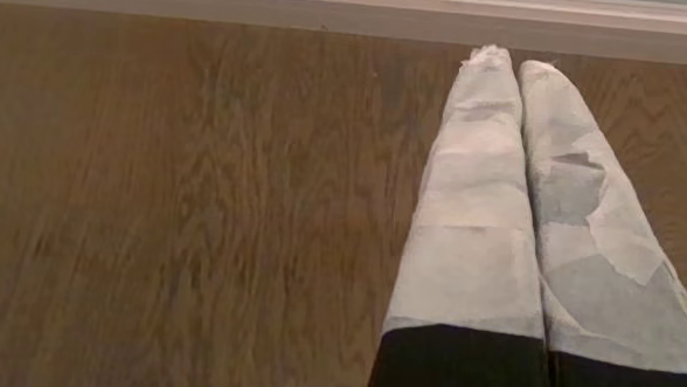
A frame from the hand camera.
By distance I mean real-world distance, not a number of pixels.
The direct distance between point (229, 62) and point (153, 144) works out to 119mm.
The estimated depth of point (48, 304) from the camera is 767mm.
From the viewpoint of this photo, point (7, 101) is 846mm away.
Measured in 3D, the distance from point (222, 16) to point (76, 0) is 163mm.
Point (7, 101) and point (49, 194) are 123mm apart.
